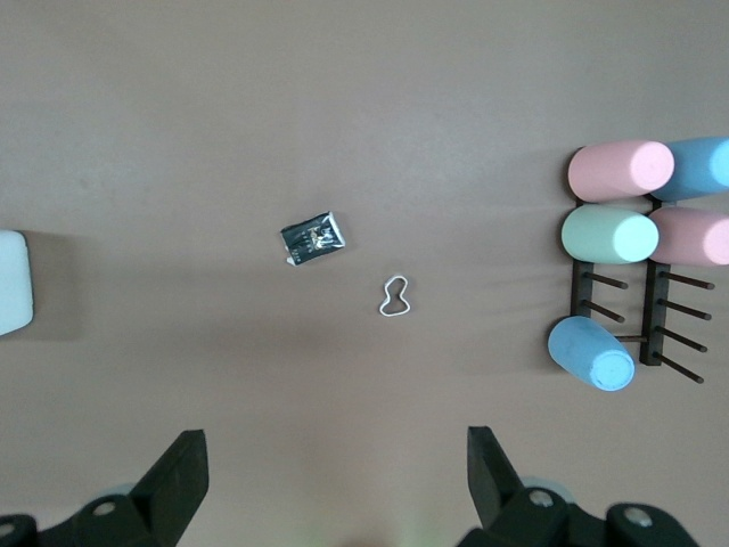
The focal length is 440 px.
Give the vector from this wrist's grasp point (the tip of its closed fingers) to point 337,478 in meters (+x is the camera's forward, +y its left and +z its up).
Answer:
(0.527, 0.036, -0.259)

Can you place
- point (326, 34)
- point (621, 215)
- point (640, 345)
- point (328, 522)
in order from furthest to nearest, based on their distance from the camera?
1. point (328, 522)
2. point (640, 345)
3. point (326, 34)
4. point (621, 215)

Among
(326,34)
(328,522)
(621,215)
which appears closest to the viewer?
(621,215)

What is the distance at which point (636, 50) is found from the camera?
57.4 centimetres

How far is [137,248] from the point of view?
63.4 centimetres

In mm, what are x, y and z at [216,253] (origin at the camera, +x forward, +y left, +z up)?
(634, 216, 31)

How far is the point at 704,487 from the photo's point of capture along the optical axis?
2.227ft

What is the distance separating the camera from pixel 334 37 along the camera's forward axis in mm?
580

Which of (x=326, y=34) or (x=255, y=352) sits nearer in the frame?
(x=326, y=34)

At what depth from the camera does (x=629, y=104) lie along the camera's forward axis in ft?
1.92

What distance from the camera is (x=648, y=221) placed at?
492 millimetres

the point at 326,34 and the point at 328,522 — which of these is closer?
the point at 326,34

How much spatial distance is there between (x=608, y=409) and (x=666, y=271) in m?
0.22

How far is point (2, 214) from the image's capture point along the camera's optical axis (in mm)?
626

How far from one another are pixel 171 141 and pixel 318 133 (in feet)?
0.67

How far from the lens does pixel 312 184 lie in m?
0.61

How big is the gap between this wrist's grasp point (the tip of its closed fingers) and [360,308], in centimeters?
48.0

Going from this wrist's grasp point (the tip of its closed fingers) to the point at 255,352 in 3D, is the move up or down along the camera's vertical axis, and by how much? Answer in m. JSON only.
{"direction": "down", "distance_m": 0.056}

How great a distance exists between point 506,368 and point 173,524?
595 millimetres

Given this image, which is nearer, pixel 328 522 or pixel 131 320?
pixel 131 320

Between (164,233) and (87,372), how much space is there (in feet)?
0.83

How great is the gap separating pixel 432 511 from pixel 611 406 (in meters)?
0.32

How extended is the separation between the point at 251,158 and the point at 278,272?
163 mm

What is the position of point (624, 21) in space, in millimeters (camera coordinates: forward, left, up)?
(567, -335, 330)

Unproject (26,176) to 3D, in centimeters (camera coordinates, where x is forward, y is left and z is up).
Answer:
(61.7, 48.1, 14.0)

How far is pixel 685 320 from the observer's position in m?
0.63

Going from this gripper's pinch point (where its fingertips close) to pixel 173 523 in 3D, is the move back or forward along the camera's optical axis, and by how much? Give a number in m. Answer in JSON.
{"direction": "back", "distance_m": 0.040}
